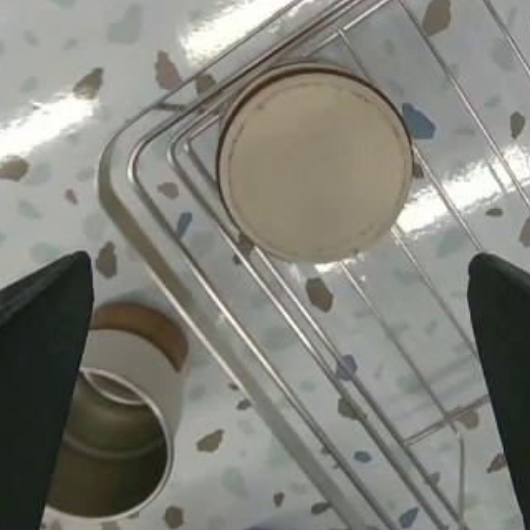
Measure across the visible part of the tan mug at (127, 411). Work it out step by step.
Physical span ≈ 9.9 cm
Opposite edges: (101, 519), (152, 310)
Span in the image = √((152 − 101)² + (519 − 310)²) = 215 px
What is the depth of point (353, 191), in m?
0.218
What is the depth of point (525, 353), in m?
0.111
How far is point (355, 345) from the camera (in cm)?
35.3
